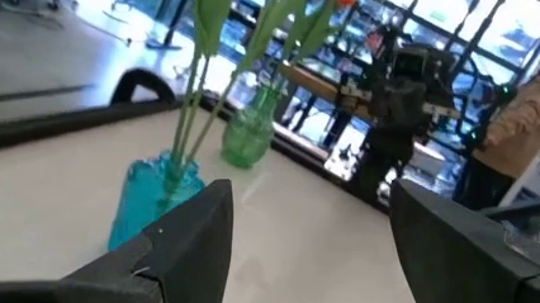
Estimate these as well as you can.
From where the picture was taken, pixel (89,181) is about 42.8 centimetres away.
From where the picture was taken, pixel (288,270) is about 45.5 centimetres away.
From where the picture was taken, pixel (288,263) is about 46.8 centimetres away.
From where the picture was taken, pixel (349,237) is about 59.6 centimetres away.
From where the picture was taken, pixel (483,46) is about 460.0 centimetres away.
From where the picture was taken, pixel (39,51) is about 294.6 centimetres away.
